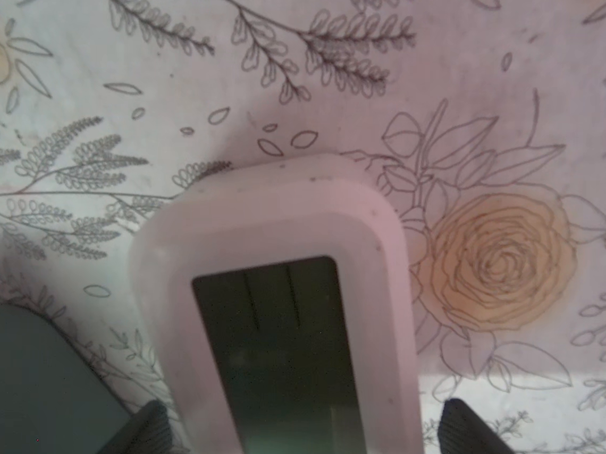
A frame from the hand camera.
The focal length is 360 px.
What's the camera depth reading for the surface at (93, 308)? -> ~11.0 cm.
The surface at (5, 447) is how far from the camera? -> ~8.7 cm.
Say the depth of the surface at (482, 222). -> ~9.3 cm.
From this vantage point, how far off is the surface at (331, 74)? -> ~8.3 cm.
Distance of the surface at (161, 111) from camera < 5 cm? -> Nope.
How far is the surface at (259, 440) from me, looking through this camera? -> ~8.3 cm.
